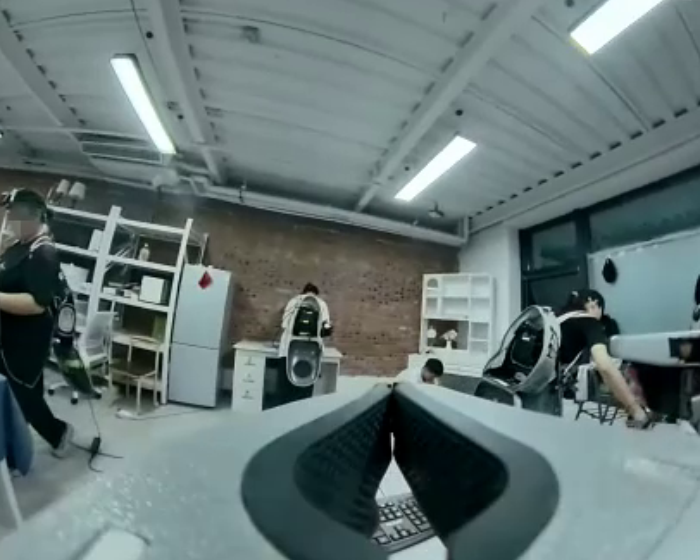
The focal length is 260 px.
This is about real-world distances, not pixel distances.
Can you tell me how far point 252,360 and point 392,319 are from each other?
201.6 centimetres

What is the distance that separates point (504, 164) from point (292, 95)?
2.25 m

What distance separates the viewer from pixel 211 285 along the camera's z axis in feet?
9.12

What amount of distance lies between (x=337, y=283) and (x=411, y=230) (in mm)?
1340

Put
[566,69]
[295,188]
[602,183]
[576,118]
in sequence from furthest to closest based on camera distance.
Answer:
1. [295,188]
2. [602,183]
3. [576,118]
4. [566,69]

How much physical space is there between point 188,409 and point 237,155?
9.573ft

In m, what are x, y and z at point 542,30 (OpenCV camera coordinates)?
(1.108, -1.510, 0.889)

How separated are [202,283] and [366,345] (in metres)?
2.27

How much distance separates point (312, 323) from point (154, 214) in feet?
9.20

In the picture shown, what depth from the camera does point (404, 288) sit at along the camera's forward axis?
13.017 feet

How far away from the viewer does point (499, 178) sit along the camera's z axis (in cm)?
263.0

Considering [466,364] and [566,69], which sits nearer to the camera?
[566,69]

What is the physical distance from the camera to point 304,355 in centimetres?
252.1

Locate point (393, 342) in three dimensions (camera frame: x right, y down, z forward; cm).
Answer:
(63.9, 93.7, 383.3)

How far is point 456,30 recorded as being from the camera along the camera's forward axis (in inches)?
43.15

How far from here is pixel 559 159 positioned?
6.578 feet

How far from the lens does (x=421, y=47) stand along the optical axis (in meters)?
1.28

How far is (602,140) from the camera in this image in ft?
5.07

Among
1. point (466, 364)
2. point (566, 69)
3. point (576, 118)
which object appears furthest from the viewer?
point (466, 364)

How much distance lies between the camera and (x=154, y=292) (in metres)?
2.62

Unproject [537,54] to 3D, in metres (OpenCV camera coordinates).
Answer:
(1.175, -1.474, 1.061)

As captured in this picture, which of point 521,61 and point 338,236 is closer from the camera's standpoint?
point 521,61

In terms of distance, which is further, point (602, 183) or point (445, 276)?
point (445, 276)
